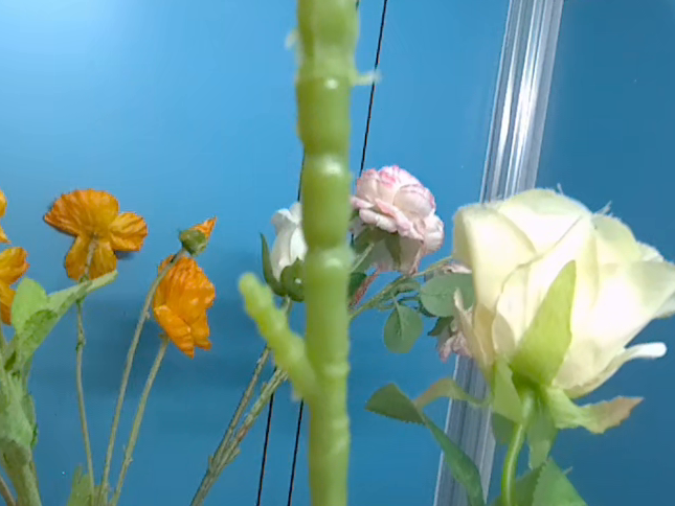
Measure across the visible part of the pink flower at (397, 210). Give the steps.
True span ≈ 7.1 cm
Edge pixels: (377, 168), (422, 261)
Apparent span = sqrt((422 - 377)^2 + (261 - 168)^2) = 103 px
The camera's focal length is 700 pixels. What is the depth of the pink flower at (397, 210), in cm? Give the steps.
Depth = focal length * true span / apparent span = 700 * 7.1 / 103 = 48.3 cm
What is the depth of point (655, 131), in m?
0.700
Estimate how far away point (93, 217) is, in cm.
53.3
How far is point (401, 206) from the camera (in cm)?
49.7
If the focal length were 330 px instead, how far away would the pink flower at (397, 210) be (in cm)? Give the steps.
Depth = focal length * true span / apparent span = 330 * 7.1 / 103 = 22.7 cm
